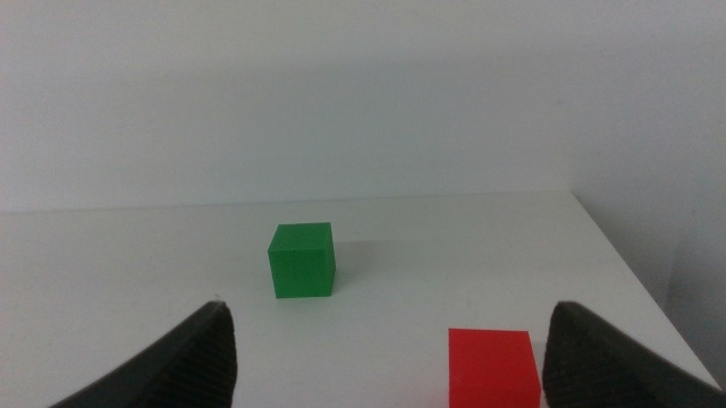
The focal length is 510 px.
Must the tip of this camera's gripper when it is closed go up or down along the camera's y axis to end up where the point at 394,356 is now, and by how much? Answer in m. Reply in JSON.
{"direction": "down", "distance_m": 0.083}

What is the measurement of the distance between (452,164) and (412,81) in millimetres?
115

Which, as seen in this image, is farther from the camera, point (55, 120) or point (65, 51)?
point (55, 120)

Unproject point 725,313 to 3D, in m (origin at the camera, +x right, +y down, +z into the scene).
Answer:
(0.411, 0.126, 0.584)

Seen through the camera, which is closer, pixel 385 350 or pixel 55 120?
pixel 385 350

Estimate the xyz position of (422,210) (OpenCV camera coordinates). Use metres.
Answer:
(0.069, 0.009, 0.596)

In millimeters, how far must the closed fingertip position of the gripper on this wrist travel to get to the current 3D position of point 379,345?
288

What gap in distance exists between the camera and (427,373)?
367 millimetres

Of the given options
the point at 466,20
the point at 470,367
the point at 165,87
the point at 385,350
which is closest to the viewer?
the point at 470,367

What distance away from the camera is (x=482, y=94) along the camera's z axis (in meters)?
0.59

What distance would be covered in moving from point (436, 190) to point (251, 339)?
1.050ft

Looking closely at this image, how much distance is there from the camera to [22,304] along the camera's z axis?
17.94 inches

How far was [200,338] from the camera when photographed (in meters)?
0.10

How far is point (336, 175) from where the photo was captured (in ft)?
2.10

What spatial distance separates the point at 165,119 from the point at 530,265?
1.453 feet

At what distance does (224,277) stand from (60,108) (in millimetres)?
318

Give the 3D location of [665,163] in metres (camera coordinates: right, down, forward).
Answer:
(0.358, -0.046, 0.612)

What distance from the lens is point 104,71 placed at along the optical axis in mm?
590

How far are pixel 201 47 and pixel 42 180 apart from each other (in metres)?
0.28

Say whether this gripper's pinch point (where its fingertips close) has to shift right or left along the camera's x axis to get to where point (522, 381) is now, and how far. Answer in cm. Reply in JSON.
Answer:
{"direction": "right", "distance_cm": 8.0}

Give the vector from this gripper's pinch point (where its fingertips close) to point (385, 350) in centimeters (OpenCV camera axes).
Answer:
(1.0, 8.1, 27.1)

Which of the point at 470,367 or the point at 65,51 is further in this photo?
the point at 65,51

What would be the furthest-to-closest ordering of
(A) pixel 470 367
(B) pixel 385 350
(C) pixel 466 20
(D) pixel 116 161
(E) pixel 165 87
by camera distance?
(D) pixel 116 161, (E) pixel 165 87, (C) pixel 466 20, (B) pixel 385 350, (A) pixel 470 367

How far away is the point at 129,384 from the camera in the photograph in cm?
7.9

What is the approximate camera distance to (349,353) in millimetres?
389

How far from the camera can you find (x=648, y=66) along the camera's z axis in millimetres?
566

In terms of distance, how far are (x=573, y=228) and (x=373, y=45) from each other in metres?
0.29
